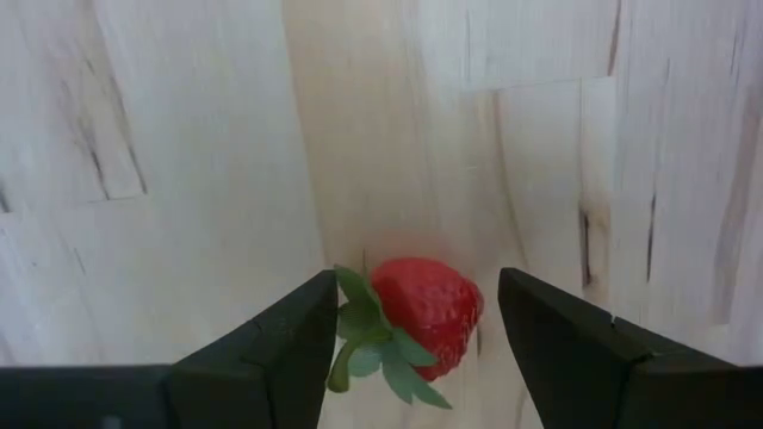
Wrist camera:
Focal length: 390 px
At what distance from the camera does the strawberry seen at (425, 312) appear?
(a) 189 millimetres (b) 105 millimetres (c) 58 millimetres
b
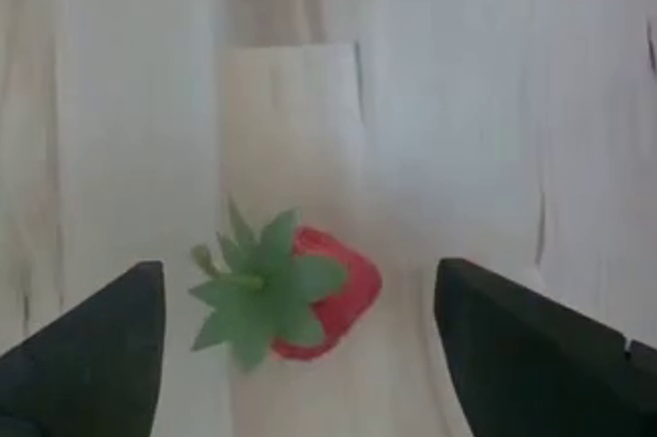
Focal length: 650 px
At what distance from the camera does the red strawberry seen at (287, 291) appear?
(a) 50 millimetres (b) 165 millimetres (c) 91 millimetres (d) 28 millimetres
b
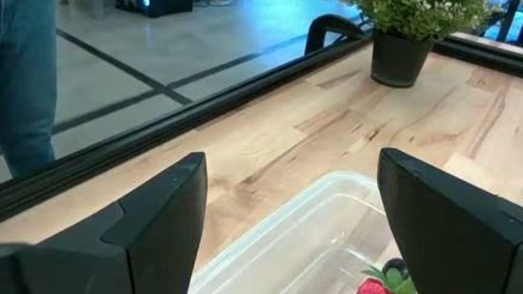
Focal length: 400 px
At what distance from the camera does the tupperware seen at (305, 239) appear?
(a) 141 millimetres (b) 274 millimetres
b
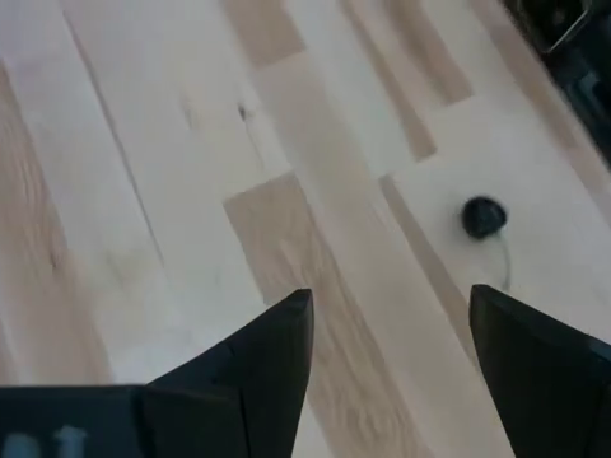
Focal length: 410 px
At what distance from the camera does the berry seen at (484, 216) appear?
(a) 121 millimetres (b) 245 millimetres
b
